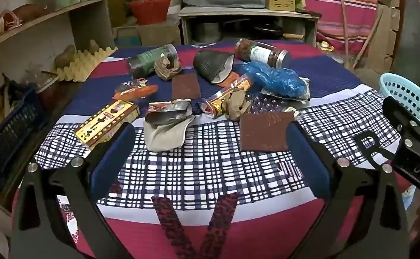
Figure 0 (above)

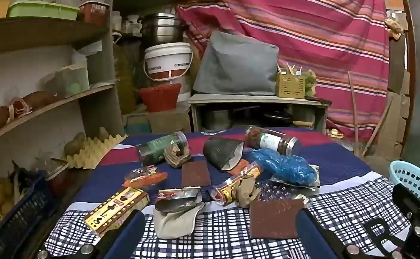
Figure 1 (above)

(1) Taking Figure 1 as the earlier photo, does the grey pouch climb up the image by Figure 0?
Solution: Yes.
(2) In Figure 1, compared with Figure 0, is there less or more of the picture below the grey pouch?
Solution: Less.
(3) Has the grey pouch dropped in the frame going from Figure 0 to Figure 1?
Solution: Yes.
